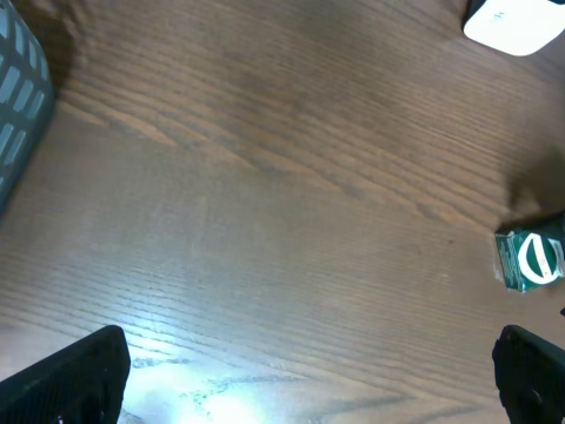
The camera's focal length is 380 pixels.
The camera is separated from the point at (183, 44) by 0.353 m.
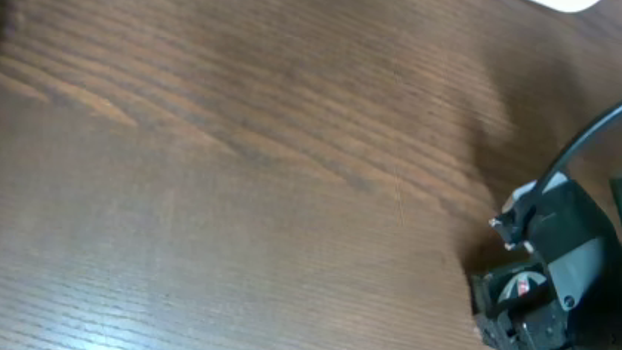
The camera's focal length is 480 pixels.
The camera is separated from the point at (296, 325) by 0.356 m.
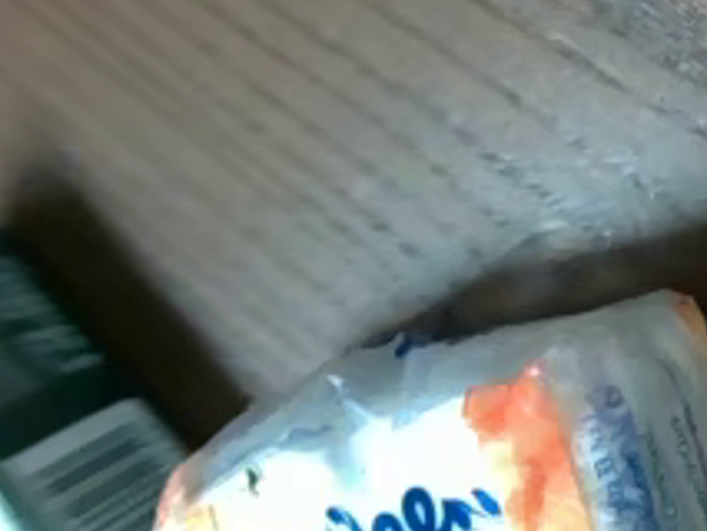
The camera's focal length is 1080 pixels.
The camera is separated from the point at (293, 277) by 0.126 m.
